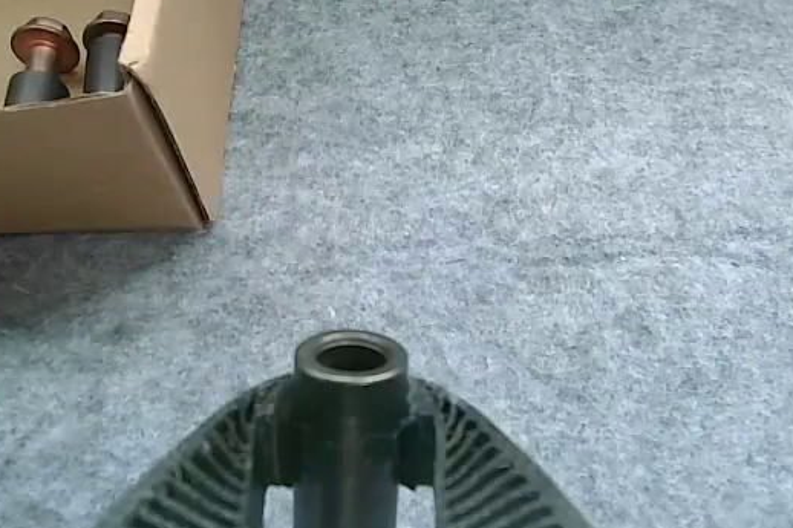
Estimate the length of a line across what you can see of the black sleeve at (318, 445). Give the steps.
Physical span ≈ 1.9 cm
Edge pixels: (275, 444), (398, 447)
Span in pixels = √((398 − 275)² + (447 − 444)²) = 123 px
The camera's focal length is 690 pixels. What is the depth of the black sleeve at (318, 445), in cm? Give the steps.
Distance from the camera = focal length × physical span / span in pixels = 690 × 1.9 / 123 = 10.7 cm
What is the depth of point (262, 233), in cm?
20.0
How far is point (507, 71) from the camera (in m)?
0.230
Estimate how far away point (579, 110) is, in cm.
22.1
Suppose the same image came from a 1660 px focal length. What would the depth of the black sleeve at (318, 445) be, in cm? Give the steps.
Distance from the camera = focal length × physical span / span in pixels = 1660 × 1.9 / 123 = 25.6 cm
